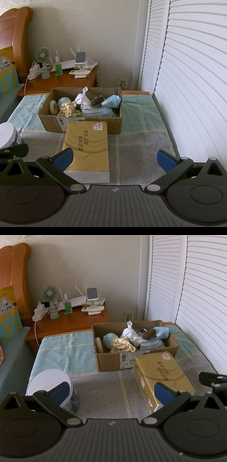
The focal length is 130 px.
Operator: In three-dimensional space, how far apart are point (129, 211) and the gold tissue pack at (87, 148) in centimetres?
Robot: 21.4 cm
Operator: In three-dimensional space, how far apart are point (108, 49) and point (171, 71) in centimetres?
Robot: 65.0 cm
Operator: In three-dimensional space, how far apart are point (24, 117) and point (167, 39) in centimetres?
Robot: 58.1 cm
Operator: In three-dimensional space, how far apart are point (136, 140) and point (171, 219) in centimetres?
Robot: 30.4 cm
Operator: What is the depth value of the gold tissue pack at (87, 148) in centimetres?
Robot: 24.3 cm
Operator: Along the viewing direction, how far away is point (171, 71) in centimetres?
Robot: 37.9 cm
